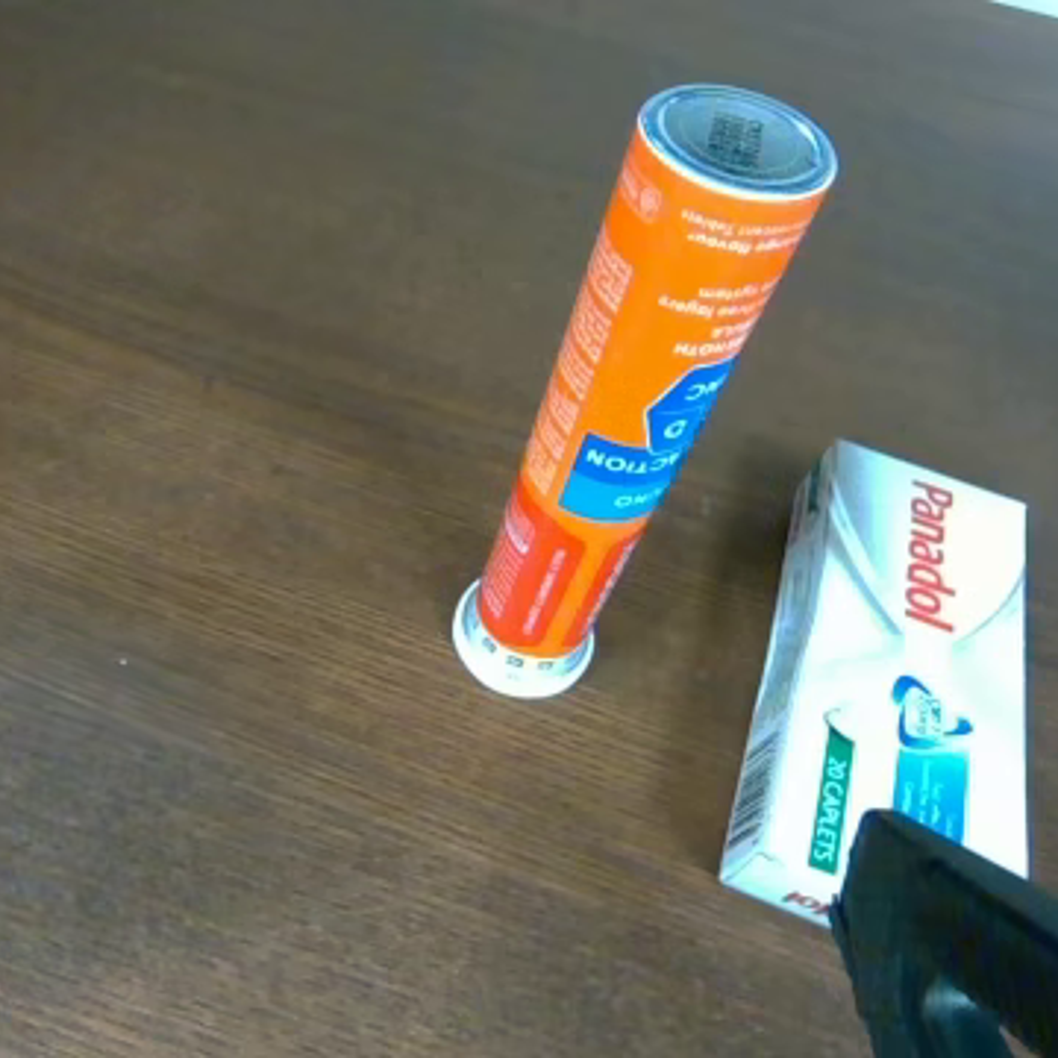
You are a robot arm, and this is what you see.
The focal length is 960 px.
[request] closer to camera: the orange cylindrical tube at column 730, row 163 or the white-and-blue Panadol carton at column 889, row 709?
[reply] The orange cylindrical tube.
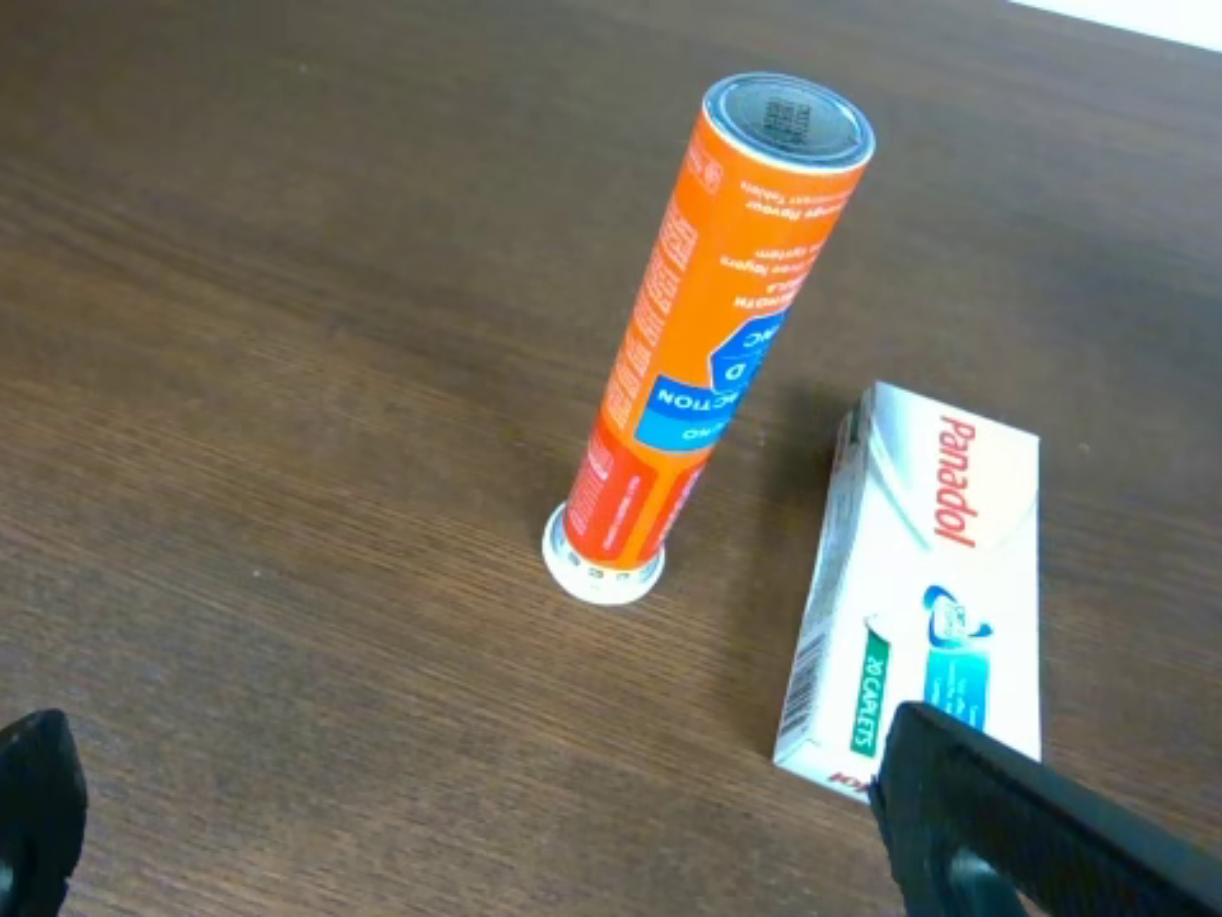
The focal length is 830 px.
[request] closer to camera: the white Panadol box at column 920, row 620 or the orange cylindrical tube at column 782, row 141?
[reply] The orange cylindrical tube.
